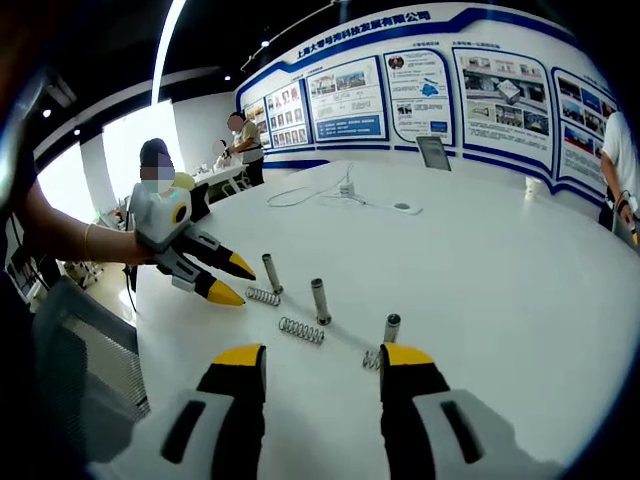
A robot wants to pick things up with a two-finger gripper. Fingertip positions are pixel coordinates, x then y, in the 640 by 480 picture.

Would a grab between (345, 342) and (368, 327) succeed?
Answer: No

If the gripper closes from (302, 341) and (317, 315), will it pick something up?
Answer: No

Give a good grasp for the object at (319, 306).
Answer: [[315, 315], [326, 293]]

